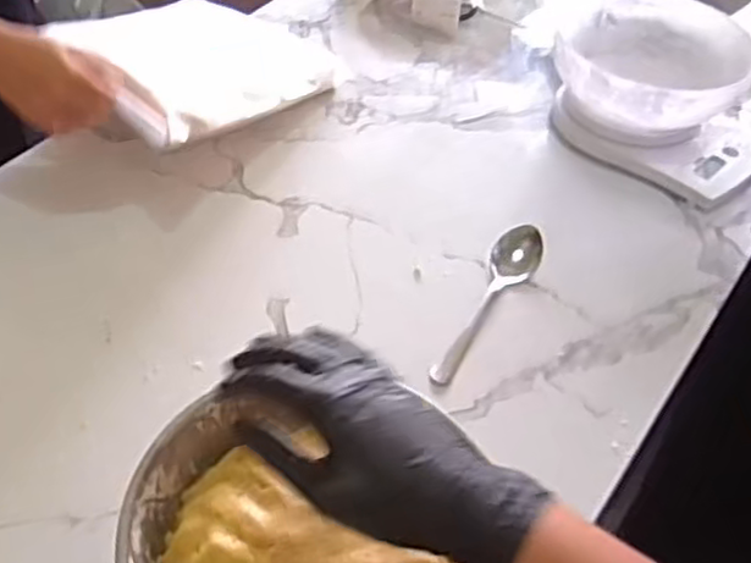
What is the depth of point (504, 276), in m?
0.68
